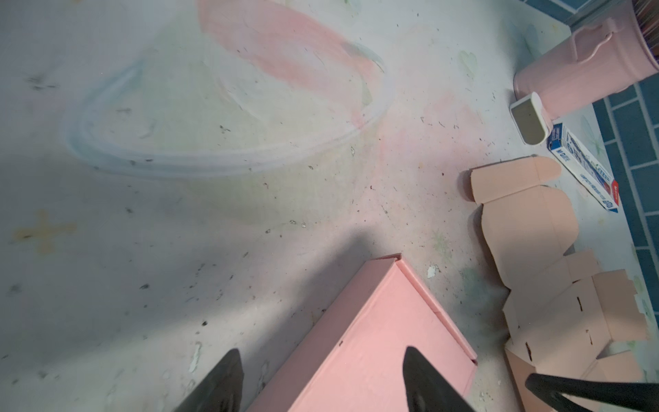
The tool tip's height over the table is 0.083 metres.
